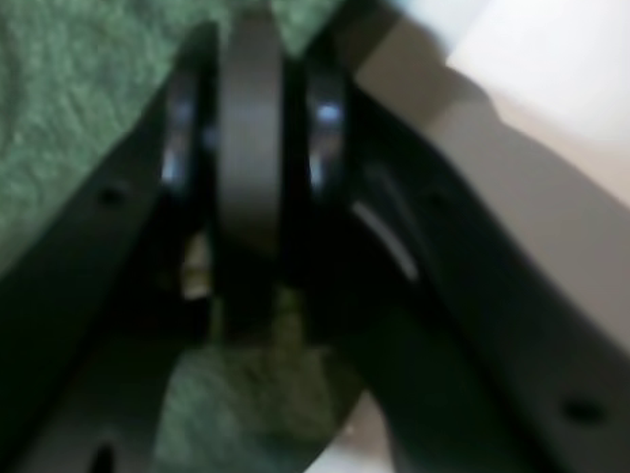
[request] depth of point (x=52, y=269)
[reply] It's about 7.3 centimetres away.
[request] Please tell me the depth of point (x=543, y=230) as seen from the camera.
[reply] Point (x=543, y=230) sits about 11.6 centimetres away.
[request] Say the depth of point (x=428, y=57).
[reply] Depth: 11.0 centimetres.
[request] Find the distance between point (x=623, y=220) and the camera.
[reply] I'd estimate 11.2 centimetres.
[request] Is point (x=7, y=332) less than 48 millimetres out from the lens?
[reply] No.
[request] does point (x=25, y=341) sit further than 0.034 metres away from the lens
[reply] Yes.
